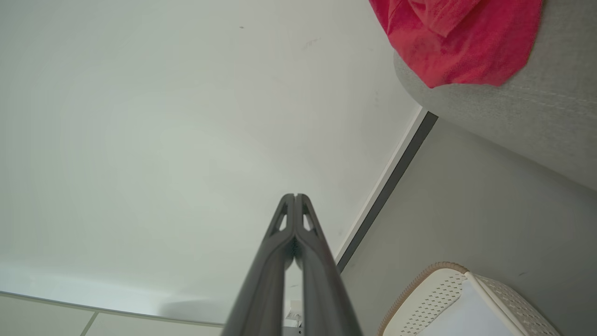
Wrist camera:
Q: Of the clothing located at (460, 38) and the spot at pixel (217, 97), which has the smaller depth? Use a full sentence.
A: In the comparison between the clothing located at (460, 38) and the spot at pixel (217, 97), the closer to the camera is the clothing located at (460, 38).
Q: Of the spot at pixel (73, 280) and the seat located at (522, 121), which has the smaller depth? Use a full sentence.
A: In the comparison between the spot at pixel (73, 280) and the seat located at (522, 121), the closer to the camera is the seat located at (522, 121).
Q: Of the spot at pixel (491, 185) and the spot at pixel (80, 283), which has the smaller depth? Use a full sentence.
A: In the comparison between the spot at pixel (491, 185) and the spot at pixel (80, 283), the closer to the camera is the spot at pixel (491, 185).
